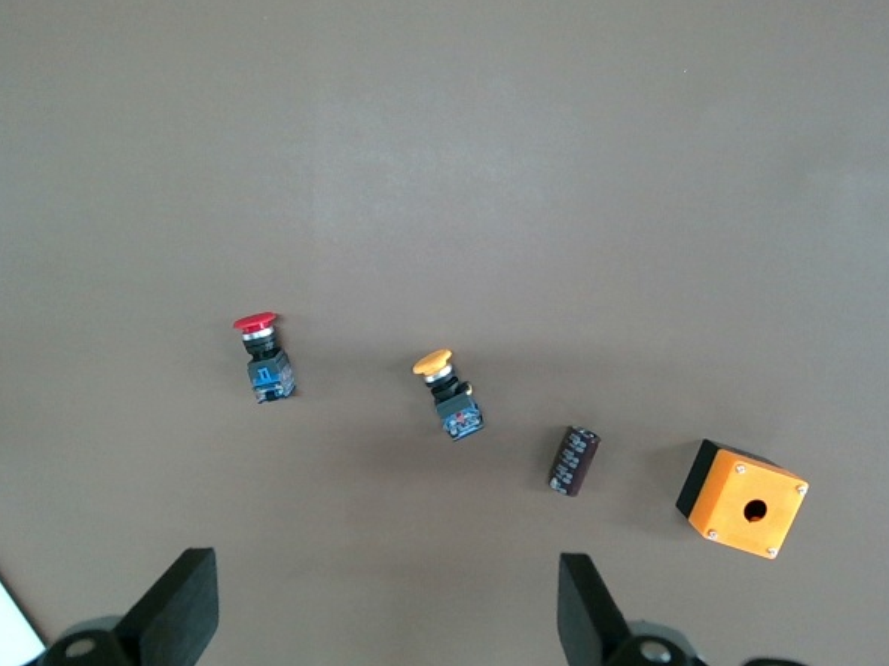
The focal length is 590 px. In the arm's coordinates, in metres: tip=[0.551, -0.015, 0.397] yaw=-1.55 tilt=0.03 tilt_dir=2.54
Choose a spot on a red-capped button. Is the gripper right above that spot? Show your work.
Red-capped button: pixel (262, 321)
Spot straight below the gripper: (423, 362)
Offset right in the image ≈ -0.142 m
Offset up in the image ≈ 0.041 m
Image right, in the arm's axes = (cos(yaw), sin(yaw)) = (cos(-1.55), sin(-1.55)) = (0.021, -1.000)
Image up, in the arm's axes = (-sin(yaw), cos(yaw)) = (1.000, 0.021)
Move = offset right · image right + offset up · image up = -0.142 · (0.021, -1.000) + 0.041 · (1.000, 0.021) = (0.038, 0.143) m
New position = tip + move = (0.551, -0.015) + (0.038, 0.143) = (0.589, 0.128) m
Distance to move = √(0.038² + 0.143²) = 0.148 m
Lined up (within 0.02 m)? 0.148 ≥ 0.02, so no
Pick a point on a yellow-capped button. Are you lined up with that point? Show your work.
Yellow-capped button: pixel (433, 363)
Spot straight below the gripper: (423, 362)
Offset right in the image ≈ 0.009 m
Offset up in the image ≈ 0.000 m
Image right, in the arm's axes = (cos(yaw), sin(yaw)) = (cos(-1.55), sin(-1.55)) = (0.021, -1.000)
Image up, in the arm's axes = (-sin(yaw), cos(yaw)) = (1.000, 0.021)
Move = offset right · image right + offset up · image up = 0.009 · (0.021, -1.000) + 0.000 · (1.000, 0.021) = (0.000, -0.009) m
New position = tip + move = (0.551, -0.015) + (0.000, -0.009) = (0.551, -0.024) m
Distance to move = √(0.000² + (-0.009)²) = 0.009 m
Lined up (within 0.02 m)? 0.009 < 0.02, so yes
